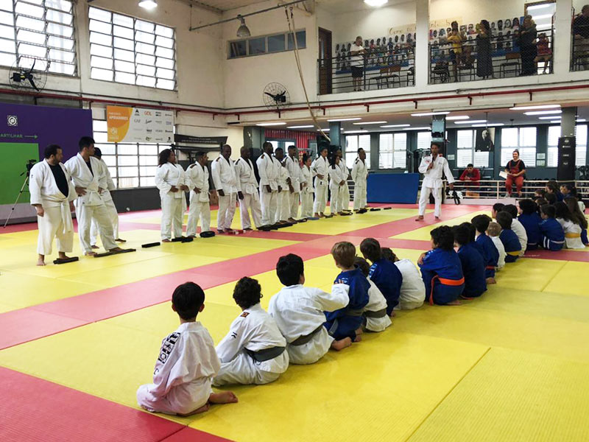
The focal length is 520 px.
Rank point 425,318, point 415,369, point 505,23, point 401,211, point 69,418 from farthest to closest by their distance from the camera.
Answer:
point 505,23, point 401,211, point 425,318, point 415,369, point 69,418

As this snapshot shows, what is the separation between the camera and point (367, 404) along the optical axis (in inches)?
123

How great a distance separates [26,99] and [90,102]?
194 centimetres

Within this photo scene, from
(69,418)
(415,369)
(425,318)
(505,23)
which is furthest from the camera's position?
(505,23)

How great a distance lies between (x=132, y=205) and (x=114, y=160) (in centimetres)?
157

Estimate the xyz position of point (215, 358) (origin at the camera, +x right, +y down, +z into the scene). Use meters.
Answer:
(-0.48, 0.82, 3.12)

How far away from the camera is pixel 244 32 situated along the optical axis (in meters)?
16.1

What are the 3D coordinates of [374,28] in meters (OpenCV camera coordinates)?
(3.12, -7.53, 20.30)

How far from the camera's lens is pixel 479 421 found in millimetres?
2918

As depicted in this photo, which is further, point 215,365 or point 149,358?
point 149,358

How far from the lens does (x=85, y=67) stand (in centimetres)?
1541

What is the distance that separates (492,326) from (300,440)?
8.35 feet

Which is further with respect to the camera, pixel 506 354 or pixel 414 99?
pixel 414 99

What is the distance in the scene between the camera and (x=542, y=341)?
421cm

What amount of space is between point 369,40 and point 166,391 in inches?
768

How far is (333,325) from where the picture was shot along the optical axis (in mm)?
4180

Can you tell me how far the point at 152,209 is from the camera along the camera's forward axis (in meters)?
17.8

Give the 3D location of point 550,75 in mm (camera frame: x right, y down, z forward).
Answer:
(7377, -4193, 14961)

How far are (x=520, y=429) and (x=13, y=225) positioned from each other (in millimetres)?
13431

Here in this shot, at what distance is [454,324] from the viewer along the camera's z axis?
15.3 feet

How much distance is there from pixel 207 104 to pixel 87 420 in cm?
1800

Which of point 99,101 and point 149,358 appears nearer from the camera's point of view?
point 149,358

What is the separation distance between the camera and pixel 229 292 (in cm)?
594
